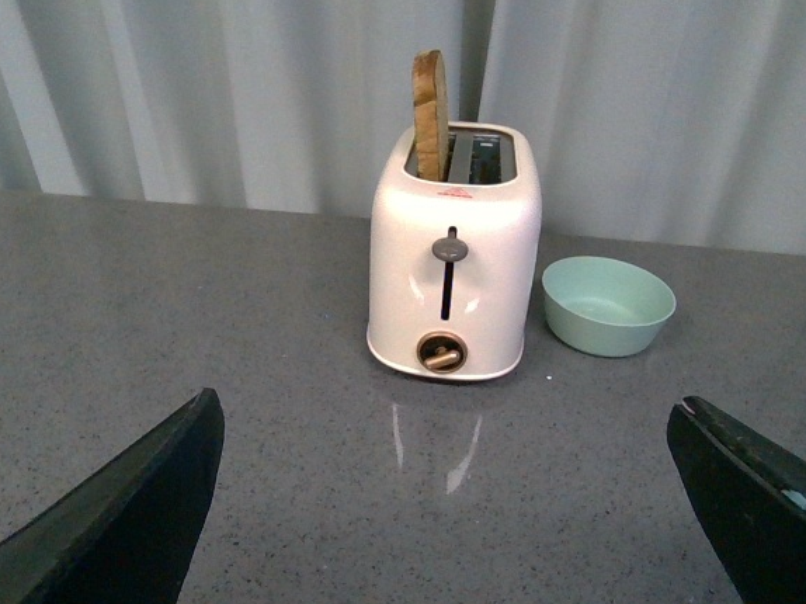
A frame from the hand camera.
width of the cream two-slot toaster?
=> approximately 12.0 cm
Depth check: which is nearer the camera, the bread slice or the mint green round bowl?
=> the bread slice
